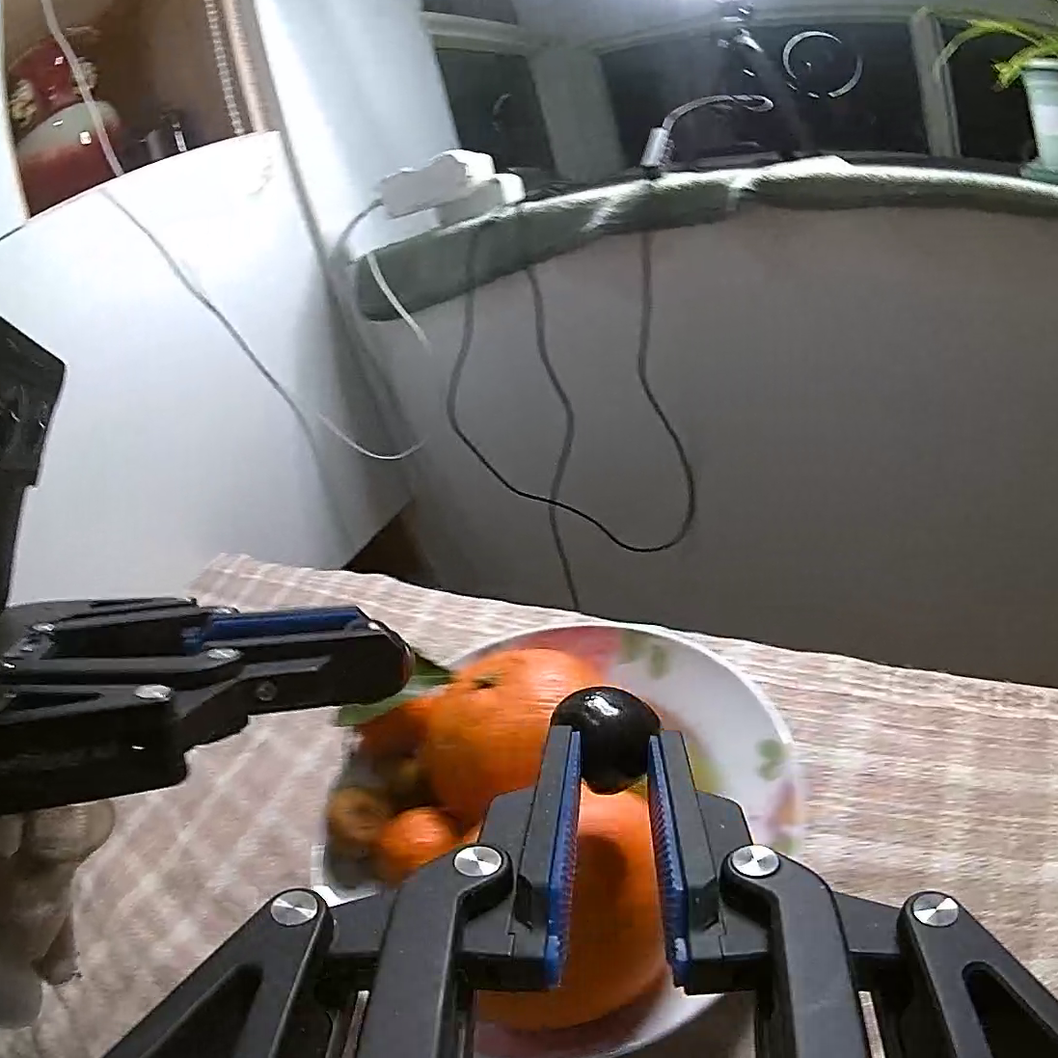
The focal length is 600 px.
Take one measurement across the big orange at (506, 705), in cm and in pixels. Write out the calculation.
Real size ≈ 6.7 cm
Edges: (440, 804), (544, 649)
Size in the image = √((544 − 440)² + (804 − 649)²) = 187 px
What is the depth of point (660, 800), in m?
0.10
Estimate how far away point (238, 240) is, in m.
0.45
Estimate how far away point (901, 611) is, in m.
0.56
